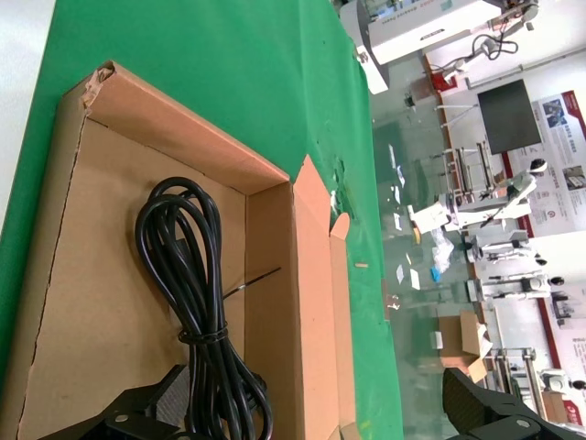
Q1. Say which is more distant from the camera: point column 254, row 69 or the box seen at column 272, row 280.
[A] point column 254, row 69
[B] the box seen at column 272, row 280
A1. [A]

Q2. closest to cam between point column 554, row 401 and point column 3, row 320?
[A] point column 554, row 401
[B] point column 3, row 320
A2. [B]

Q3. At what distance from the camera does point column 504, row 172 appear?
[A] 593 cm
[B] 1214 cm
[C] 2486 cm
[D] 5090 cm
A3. [A]

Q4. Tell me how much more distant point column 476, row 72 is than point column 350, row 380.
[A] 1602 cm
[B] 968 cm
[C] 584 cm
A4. [C]

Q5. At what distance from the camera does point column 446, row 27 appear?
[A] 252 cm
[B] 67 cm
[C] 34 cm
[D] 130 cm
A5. [A]

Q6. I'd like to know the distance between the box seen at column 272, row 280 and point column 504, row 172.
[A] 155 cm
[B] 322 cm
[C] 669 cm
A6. [C]

